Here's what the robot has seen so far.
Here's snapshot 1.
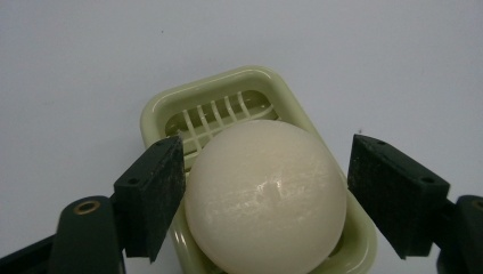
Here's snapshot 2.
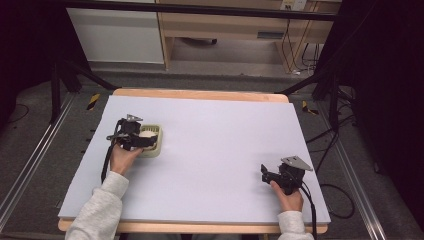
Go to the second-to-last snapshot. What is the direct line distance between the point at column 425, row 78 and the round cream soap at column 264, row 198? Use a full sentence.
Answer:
As the crow flies, the point at column 425, row 78 to the round cream soap at column 264, row 198 is 7.6 inches.
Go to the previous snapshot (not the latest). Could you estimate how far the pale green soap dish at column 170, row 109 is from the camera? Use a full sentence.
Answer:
The pale green soap dish at column 170, row 109 is at a depth of 5.4 inches.
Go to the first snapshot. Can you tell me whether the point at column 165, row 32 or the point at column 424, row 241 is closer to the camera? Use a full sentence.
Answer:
In the comparison between the point at column 165, row 32 and the point at column 424, row 241, the closer to the camera is the point at column 424, row 241.
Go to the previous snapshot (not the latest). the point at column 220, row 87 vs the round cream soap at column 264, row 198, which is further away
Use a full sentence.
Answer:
Of the point at column 220, row 87 and the round cream soap at column 264, row 198, the more remote from the camera is the point at column 220, row 87.
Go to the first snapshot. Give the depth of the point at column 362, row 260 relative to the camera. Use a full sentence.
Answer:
The point at column 362, row 260 appears at a camera distance of 4.1 inches.
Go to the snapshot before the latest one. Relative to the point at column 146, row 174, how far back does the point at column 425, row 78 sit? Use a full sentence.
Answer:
The point at column 425, row 78 is more remote from the camera than the point at column 146, row 174 by 4.8 inches.
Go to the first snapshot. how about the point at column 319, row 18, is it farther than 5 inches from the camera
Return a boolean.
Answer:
true
